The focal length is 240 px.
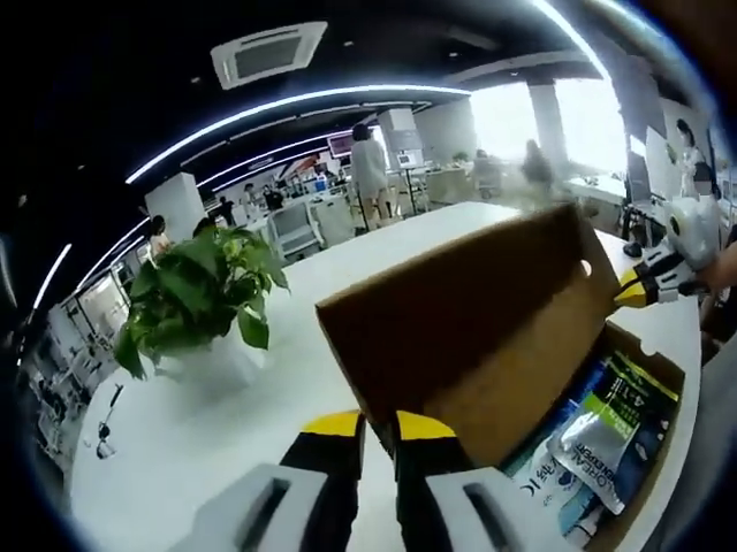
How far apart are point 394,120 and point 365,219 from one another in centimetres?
370.2

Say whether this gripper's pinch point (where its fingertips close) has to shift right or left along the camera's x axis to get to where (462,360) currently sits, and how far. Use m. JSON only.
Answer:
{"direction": "right", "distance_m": 0.057}

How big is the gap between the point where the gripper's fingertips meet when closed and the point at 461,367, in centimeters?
6.3

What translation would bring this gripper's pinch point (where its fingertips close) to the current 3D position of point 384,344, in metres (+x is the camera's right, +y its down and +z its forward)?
(0.004, -0.027, 0.004)

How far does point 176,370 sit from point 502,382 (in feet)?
1.812

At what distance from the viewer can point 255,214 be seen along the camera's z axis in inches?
170.80

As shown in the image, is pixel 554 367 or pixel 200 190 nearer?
pixel 554 367

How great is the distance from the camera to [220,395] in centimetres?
38.6

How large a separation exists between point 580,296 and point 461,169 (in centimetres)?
350.7

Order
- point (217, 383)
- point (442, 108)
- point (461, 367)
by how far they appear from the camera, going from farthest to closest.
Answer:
point (442, 108), point (217, 383), point (461, 367)

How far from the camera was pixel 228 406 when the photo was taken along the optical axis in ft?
1.174

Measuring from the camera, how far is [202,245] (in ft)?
0.878

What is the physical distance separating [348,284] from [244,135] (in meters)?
5.027

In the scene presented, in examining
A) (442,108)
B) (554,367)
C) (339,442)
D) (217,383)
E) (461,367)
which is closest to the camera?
(339,442)

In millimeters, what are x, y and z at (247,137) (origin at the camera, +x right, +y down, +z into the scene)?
(-2783, -3399, 3640)

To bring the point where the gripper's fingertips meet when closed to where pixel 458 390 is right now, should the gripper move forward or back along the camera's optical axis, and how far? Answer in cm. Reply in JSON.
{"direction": "forward", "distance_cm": 2.5}

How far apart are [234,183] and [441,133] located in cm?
517.7

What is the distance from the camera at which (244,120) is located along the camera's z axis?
2857 mm

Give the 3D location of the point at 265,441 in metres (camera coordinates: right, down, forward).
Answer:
(-0.172, 0.211, 0.289)

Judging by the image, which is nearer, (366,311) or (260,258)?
(366,311)

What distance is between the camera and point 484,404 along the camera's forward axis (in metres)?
0.149

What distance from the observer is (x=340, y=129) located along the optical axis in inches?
199.54

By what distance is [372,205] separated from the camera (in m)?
2.900

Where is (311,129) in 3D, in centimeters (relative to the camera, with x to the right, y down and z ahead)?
(-167.6, -415.6, 465.4)

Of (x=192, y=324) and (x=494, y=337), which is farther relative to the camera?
(x=192, y=324)

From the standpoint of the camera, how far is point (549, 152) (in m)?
2.902

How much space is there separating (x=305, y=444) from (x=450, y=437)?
5.3 cm
